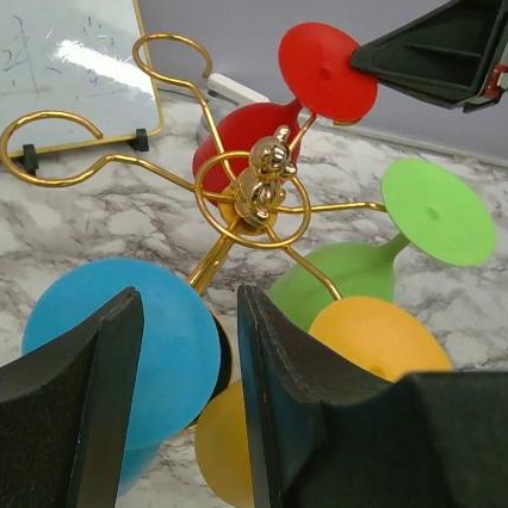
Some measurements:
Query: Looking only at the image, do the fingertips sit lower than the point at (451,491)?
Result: no
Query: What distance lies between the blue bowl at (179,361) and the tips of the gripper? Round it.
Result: 0.04m
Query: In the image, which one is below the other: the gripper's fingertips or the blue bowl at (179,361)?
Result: the blue bowl at (179,361)
